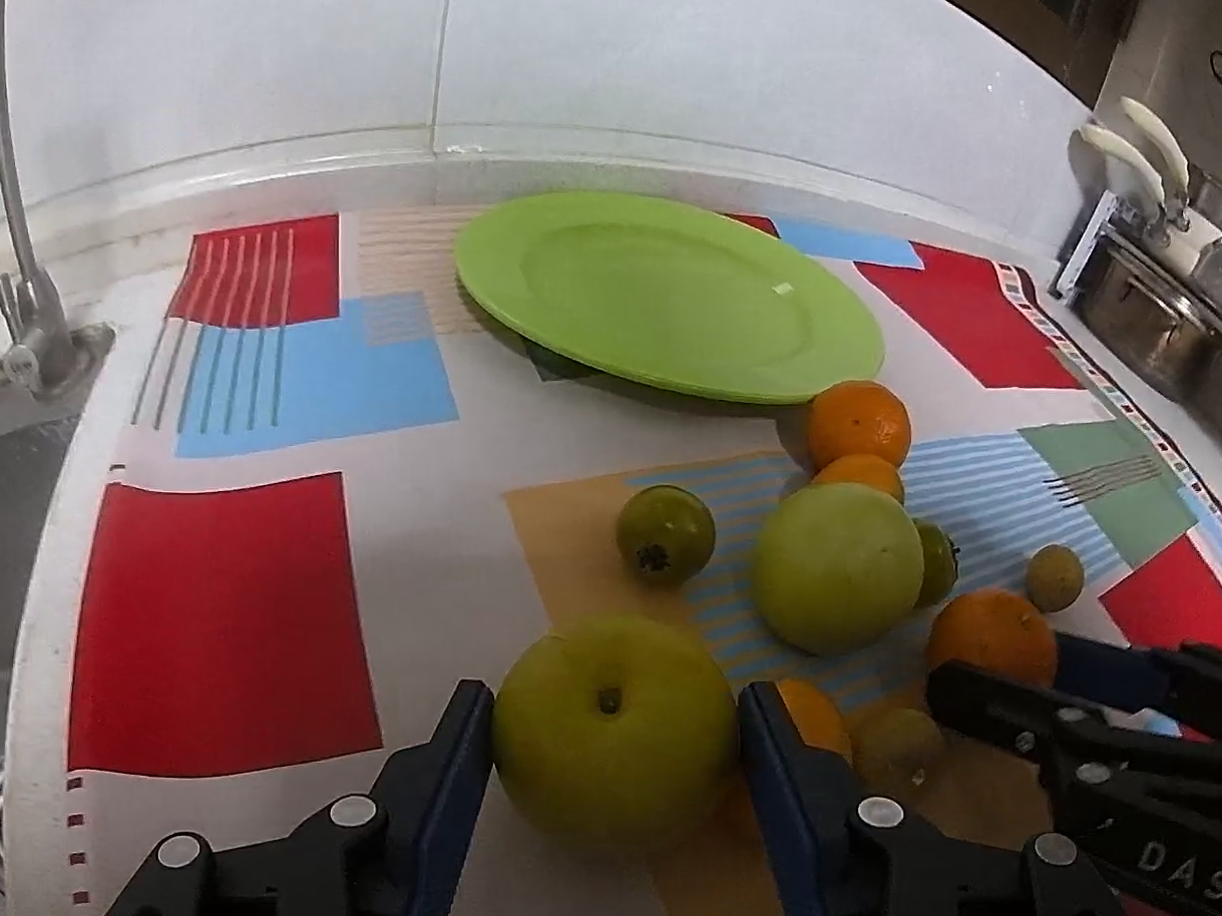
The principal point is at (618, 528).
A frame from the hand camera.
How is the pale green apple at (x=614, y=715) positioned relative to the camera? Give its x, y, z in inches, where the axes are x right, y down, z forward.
(0.0, 1.2, 4.0)

